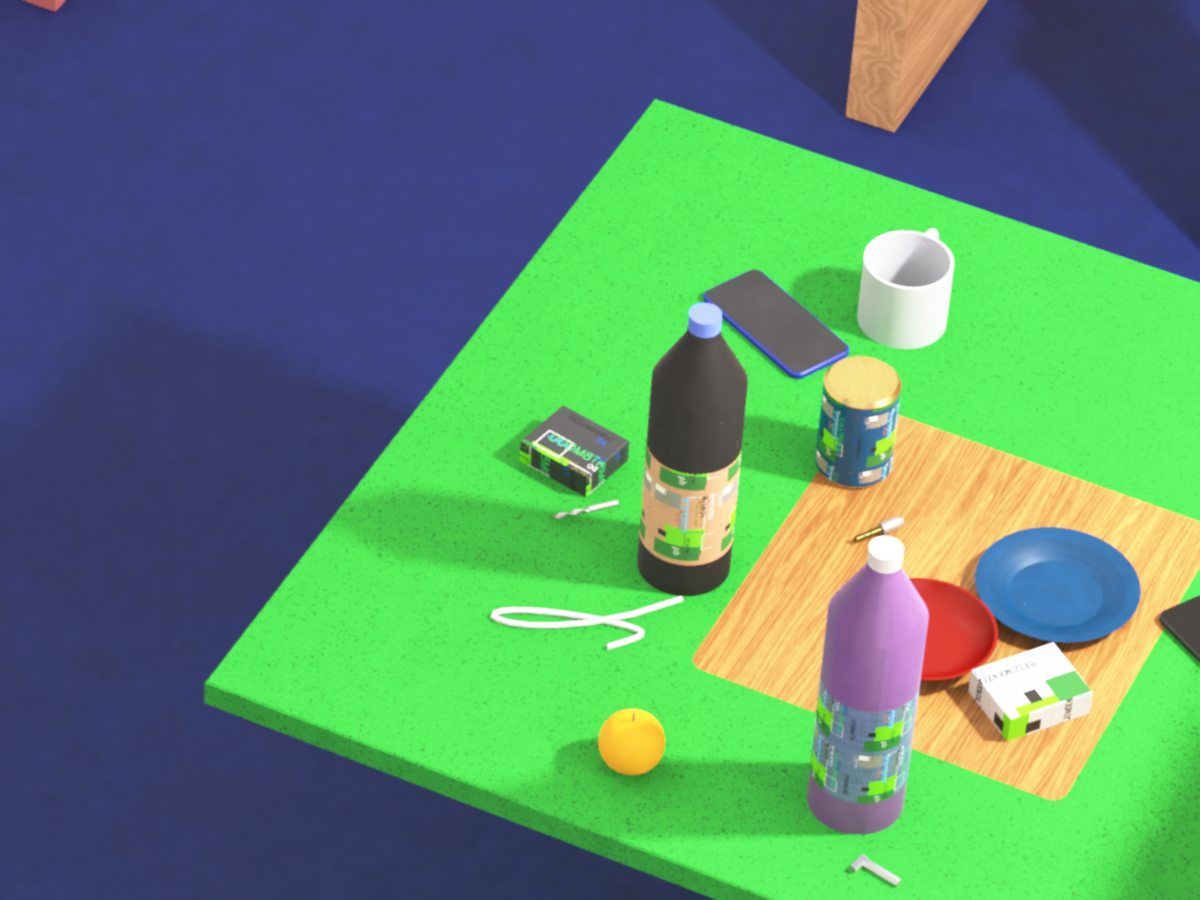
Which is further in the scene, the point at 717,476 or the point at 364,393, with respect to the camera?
the point at 364,393

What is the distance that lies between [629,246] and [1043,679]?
72.8 cm

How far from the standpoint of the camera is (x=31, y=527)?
5.82 meters

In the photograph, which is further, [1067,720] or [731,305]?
[731,305]

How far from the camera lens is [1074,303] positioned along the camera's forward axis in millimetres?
5247

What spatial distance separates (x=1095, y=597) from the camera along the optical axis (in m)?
4.93

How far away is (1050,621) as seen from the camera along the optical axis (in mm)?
4902

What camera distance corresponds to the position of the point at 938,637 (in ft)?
16.00

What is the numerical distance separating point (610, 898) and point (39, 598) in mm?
747

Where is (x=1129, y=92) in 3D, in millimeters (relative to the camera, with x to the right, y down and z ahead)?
(654, -441, 6496)

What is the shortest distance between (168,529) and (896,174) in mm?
1073

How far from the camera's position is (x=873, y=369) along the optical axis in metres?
4.99

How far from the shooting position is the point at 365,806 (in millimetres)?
5533

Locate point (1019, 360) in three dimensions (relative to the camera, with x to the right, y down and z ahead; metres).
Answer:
(0.413, -0.088, 5.179)

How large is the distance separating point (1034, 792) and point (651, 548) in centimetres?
43.1

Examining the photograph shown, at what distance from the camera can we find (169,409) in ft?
19.60

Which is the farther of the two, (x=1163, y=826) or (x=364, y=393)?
(x=364, y=393)
